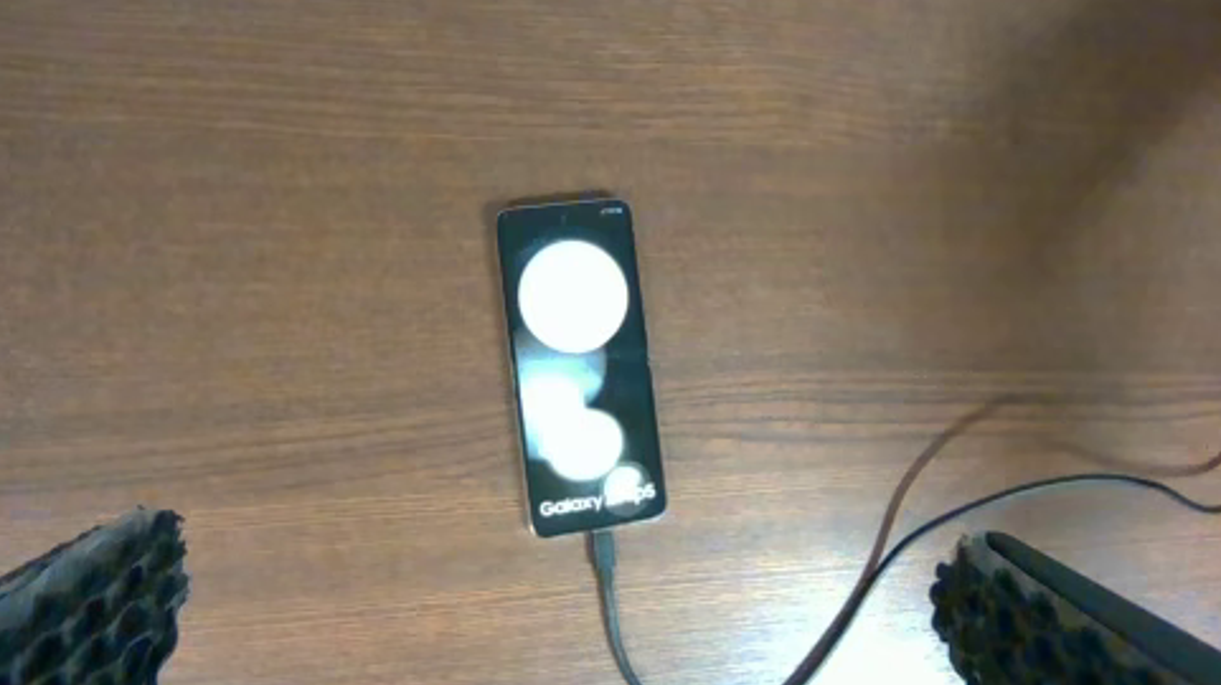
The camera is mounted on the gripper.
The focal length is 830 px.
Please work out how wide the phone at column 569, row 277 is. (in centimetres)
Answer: 7.1 cm
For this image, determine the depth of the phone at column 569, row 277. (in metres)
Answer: 0.420 m
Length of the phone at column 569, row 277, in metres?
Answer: 0.164 m
